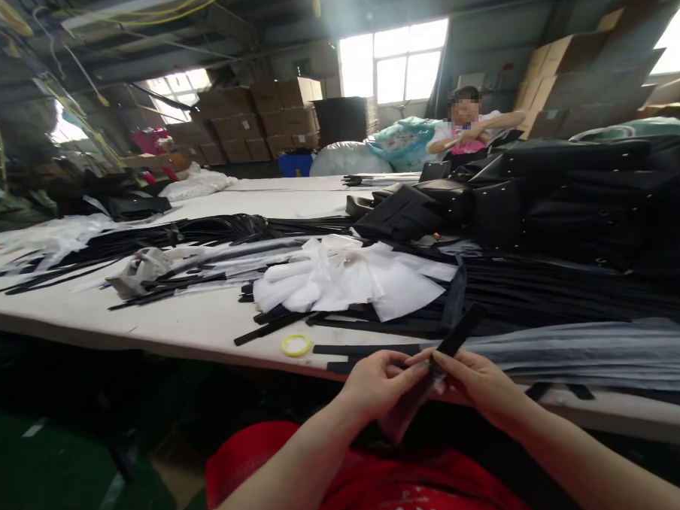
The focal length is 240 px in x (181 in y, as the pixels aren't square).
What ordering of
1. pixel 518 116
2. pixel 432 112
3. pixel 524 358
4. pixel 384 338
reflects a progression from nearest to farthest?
pixel 524 358, pixel 384 338, pixel 518 116, pixel 432 112

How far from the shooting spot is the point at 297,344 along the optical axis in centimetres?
49.0

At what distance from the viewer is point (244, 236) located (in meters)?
0.955

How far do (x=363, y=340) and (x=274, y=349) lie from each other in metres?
0.190

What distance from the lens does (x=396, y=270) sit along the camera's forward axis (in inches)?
23.25

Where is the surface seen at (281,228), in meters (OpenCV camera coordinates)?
(-0.249, -0.149, 0.998)

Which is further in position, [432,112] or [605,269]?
[432,112]

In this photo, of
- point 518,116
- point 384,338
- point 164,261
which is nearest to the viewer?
point 384,338

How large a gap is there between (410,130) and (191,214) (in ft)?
8.243

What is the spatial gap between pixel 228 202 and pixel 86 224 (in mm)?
698

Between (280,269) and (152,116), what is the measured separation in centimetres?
897.4

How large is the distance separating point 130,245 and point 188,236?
0.265 m

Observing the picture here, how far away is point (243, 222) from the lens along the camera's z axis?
1014mm

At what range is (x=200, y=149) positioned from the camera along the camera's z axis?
5.606 metres

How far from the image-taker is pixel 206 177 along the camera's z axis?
1609 mm

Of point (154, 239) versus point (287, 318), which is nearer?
point (287, 318)

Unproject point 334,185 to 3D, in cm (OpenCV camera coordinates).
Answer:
(-3.4, -59.9, 154.2)

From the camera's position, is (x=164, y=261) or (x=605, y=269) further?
(x=164, y=261)

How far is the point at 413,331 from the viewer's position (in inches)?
19.46

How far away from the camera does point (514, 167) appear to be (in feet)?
2.305

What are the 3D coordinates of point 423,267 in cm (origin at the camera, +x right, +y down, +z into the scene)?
(21.2, 4.3, 59.9)

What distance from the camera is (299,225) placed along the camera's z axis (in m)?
1.003

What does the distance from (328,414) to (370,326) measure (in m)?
0.271
